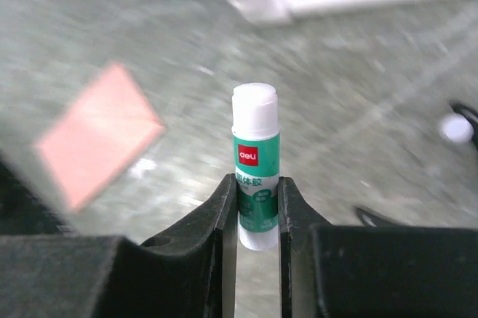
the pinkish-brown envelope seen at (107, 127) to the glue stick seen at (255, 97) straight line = 32.2 centimeters.
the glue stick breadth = 1.8 centimeters.
